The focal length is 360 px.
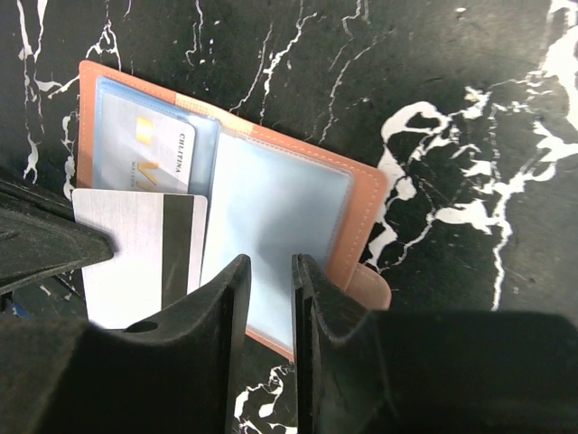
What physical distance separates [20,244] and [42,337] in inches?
5.40

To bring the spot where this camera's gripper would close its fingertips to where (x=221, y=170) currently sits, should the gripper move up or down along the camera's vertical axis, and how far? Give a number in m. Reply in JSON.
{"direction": "up", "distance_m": 0.038}

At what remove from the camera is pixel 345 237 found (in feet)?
0.471

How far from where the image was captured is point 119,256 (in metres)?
0.162

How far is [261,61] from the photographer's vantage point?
14.2cm

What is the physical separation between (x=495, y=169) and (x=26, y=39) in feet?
0.791

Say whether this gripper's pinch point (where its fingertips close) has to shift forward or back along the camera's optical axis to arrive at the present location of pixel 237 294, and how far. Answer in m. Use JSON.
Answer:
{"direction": "back", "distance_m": 0.038}

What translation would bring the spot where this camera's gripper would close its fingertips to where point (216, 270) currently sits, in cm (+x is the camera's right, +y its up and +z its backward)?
(-2.8, -0.8, -2.6)

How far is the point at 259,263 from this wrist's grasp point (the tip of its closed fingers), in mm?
16

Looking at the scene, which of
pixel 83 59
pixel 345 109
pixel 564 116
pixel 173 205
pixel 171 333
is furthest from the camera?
pixel 83 59

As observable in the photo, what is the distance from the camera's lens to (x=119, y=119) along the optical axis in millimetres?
163

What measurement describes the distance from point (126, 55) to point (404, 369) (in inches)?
7.32

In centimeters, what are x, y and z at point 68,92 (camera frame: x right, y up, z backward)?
(-12.1, 7.0, -19.2)

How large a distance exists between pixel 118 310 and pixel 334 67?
0.153 m

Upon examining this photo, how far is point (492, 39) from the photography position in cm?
10.9

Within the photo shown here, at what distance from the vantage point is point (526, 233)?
12.1cm

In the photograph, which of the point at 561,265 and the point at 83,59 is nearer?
the point at 561,265

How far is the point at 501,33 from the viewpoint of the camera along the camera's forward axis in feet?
0.352

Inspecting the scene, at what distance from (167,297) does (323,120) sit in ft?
0.380

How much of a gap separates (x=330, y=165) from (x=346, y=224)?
0.024 meters

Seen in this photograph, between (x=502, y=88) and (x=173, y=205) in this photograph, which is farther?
(x=173, y=205)

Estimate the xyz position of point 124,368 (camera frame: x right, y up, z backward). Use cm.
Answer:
(-1.9, -1.7, -4.0)

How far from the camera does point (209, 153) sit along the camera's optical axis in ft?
0.500

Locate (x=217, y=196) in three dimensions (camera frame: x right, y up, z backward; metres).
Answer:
(-0.032, 0.011, -0.159)

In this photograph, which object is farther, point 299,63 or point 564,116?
point 299,63

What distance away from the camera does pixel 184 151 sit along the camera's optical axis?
15.3 cm

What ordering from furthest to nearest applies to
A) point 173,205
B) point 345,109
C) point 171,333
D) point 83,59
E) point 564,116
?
point 83,59, point 173,205, point 345,109, point 564,116, point 171,333
